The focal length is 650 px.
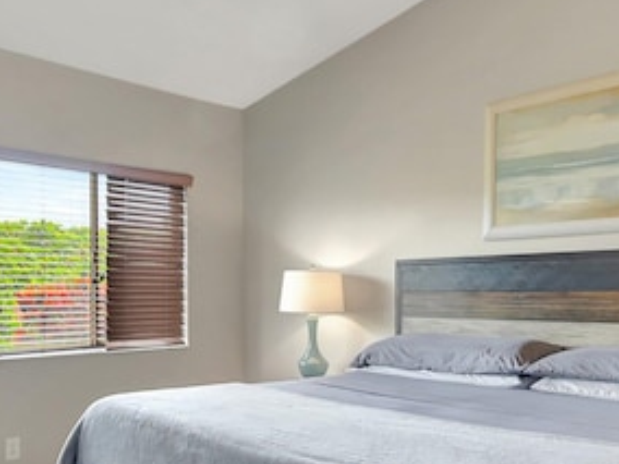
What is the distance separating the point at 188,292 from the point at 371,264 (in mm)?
1190

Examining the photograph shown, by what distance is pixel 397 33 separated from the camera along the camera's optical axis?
12.8 ft

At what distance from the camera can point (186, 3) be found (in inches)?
131

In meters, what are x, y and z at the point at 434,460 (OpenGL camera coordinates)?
(0.28, -0.53, -1.51)

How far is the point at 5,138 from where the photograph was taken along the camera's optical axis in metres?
3.30

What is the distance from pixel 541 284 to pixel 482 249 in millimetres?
359

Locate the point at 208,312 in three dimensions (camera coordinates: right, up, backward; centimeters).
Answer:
(-69, -54, -427)

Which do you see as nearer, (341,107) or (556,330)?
(556,330)

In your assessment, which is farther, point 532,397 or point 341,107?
point 341,107

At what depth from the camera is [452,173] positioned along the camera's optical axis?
362cm

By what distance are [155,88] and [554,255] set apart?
2.42 m

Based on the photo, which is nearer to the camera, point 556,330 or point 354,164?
point 556,330

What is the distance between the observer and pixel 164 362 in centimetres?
397

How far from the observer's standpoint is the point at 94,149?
369cm

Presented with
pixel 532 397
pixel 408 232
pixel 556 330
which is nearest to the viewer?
pixel 532 397

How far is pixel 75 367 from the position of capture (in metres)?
3.52

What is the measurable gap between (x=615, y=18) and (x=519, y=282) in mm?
1220

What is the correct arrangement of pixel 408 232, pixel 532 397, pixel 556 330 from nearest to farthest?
pixel 532 397, pixel 556 330, pixel 408 232

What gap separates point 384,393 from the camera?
267cm

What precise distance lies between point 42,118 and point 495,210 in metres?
2.42

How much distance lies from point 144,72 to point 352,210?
1459 millimetres

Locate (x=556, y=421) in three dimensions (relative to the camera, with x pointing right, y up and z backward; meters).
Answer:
(0.76, -0.60, -2.12)

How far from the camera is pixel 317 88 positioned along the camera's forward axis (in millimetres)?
4256
